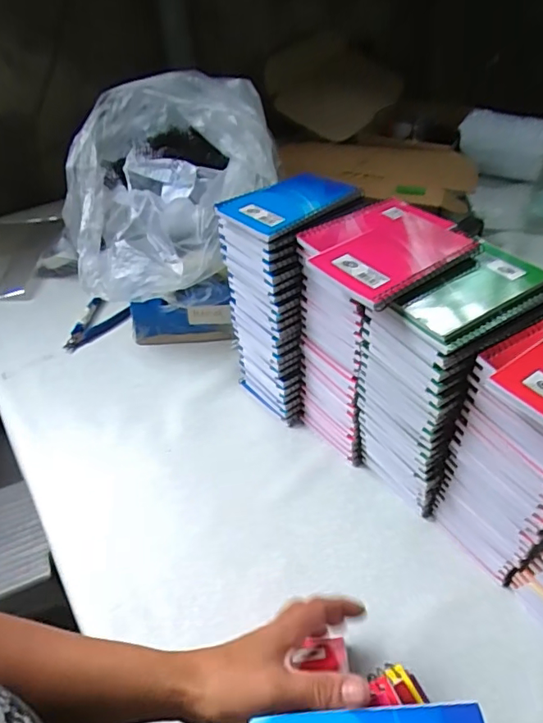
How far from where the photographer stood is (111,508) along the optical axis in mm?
541

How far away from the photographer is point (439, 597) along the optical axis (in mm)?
464

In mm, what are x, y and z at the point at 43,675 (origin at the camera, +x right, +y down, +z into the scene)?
(-140, 193, 311)

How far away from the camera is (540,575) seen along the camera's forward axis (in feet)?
1.378

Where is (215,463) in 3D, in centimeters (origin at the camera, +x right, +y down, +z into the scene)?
(-6.4, 11.6, 57.5)

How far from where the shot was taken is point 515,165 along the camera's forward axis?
985 millimetres

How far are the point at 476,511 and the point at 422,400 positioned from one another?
12.3 cm

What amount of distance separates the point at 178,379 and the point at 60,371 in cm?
16.9

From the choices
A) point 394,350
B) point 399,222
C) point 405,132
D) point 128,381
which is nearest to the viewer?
point 394,350

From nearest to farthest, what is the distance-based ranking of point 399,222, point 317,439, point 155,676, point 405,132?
point 155,676
point 399,222
point 317,439
point 405,132

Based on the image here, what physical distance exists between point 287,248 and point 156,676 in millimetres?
362

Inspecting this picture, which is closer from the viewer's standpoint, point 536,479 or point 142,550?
point 536,479

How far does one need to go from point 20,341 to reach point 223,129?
1.405 ft

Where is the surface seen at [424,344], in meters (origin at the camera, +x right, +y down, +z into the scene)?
(0.116, -0.013, 0.384)

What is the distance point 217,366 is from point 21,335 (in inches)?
12.76

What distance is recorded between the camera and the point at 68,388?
0.681 metres

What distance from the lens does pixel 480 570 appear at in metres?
0.479

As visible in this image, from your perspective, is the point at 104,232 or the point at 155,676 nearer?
the point at 155,676

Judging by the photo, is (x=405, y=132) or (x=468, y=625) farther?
(x=405, y=132)

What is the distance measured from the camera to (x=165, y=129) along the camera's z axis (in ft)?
2.544

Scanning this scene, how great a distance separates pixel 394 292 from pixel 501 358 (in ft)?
0.299

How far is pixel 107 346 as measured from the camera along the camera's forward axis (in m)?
0.730

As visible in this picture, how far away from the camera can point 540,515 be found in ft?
1.218
